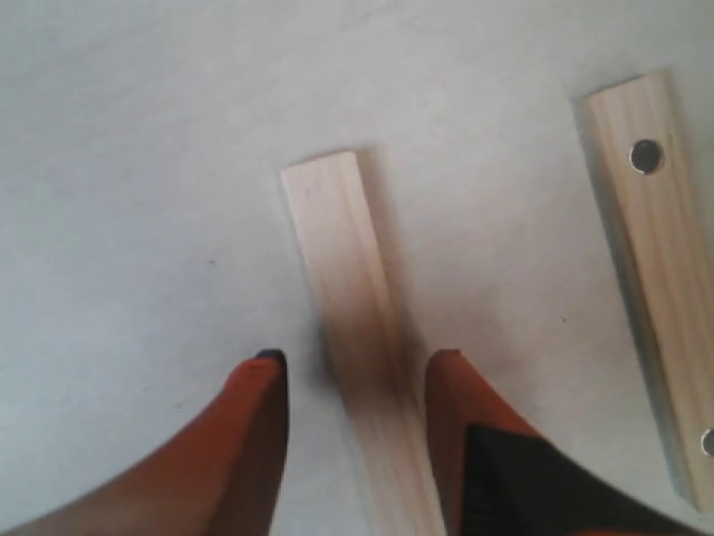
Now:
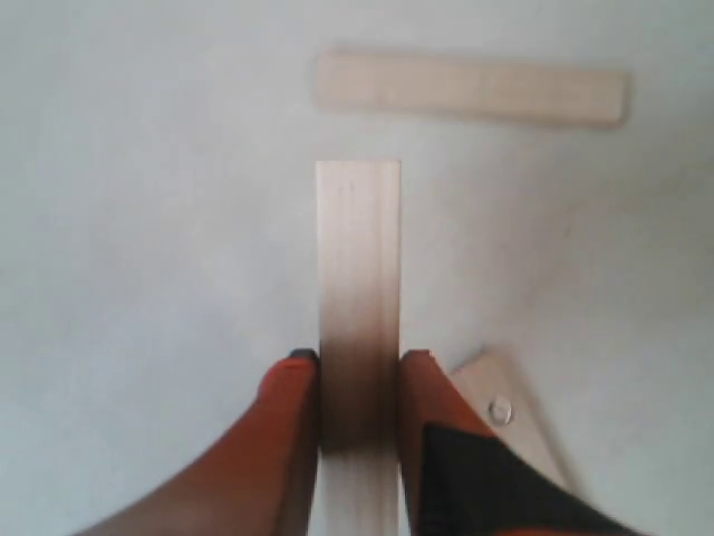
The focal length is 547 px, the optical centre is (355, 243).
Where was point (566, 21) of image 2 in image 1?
out of view
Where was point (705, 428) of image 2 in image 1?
out of view
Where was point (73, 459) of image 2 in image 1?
[22, 150]
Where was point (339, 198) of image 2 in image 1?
moved
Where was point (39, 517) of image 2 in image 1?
out of view
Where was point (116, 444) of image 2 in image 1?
[86, 141]
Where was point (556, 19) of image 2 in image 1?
out of view
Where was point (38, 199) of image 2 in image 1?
out of view
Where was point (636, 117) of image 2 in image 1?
out of view
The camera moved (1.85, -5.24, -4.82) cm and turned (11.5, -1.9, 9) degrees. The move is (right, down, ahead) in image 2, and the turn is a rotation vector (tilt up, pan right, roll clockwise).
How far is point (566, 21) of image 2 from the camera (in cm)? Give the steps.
Match in image 1: out of view, so can't triangulate
Depth ≈ 19.3 cm
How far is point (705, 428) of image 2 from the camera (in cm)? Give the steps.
Match in image 1: out of view, so can't triangulate
Depth ≈ 18.6 cm
